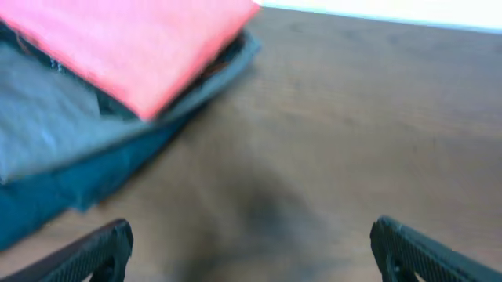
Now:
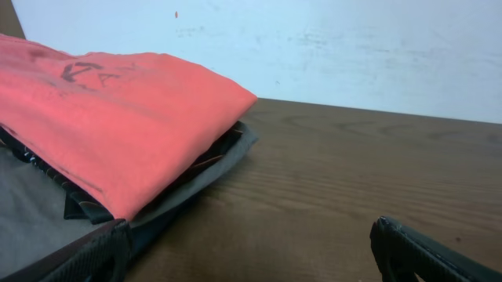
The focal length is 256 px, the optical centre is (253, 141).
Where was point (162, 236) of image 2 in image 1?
[179, 135]
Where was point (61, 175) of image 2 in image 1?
[89, 80]
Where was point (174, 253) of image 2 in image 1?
[190, 148]
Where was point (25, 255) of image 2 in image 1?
[79, 142]
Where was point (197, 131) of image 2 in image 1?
[203, 38]
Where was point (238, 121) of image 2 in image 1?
[241, 29]
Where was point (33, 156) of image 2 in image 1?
[60, 63]
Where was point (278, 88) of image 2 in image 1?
out of view
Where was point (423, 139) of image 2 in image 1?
[430, 49]
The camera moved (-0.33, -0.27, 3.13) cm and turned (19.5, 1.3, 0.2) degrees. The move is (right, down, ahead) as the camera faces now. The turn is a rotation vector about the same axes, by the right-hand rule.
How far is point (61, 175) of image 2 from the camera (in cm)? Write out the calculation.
Match in image 1: (89, 80)
Lens distortion: small
Corrected for the turn = (89, 80) rotated by (-19.5, -1.3, -0.2) degrees = (84, 169)
Parallax in x = 84 - 61 = 23 px
Pixels from centre = 84 - 253 = -169 px
Depth = (focal length * move right - pixels from centre * move ahead) / parallax = (256 * (-0.33) - (-169) * 3.13) / 23 = (-84.48 - (-528.97)) / 23 = 444.49 / 23 = 19.3 cm
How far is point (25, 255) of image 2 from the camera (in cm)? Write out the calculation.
Match in image 1: (79, 142)
Lens distortion: small
Corrected for the turn = (79, 142) rotated by (-19.5, -1.3, -0.2) degrees = (59, 234)
Parallax in x = 59 - 25 = 34 px
Pixels from centre = 59 - 253 = -194 px
Depth = (focal length * move right - pixels from centre * move ahead) / parallax = (256 * (-0.33) - (-194) * 3.13) / 34 = (-84.48 - (-607.22)) / 34 = 522.74 / 34 = 15.4 cm
